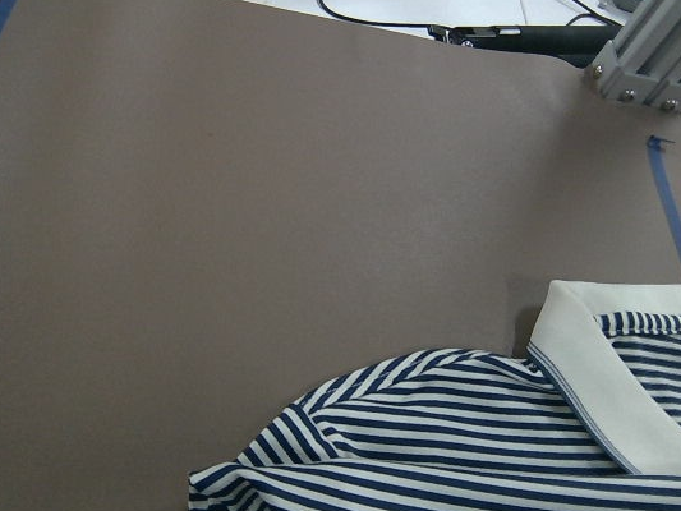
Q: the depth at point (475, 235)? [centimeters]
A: 32.0 centimeters.
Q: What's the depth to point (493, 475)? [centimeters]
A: 23.7 centimeters.
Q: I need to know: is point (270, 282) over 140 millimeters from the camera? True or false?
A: True.
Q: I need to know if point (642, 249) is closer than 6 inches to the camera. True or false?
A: False.
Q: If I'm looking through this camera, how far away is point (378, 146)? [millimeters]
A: 339 millimeters.
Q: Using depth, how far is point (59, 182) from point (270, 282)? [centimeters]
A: 11.0 centimeters.
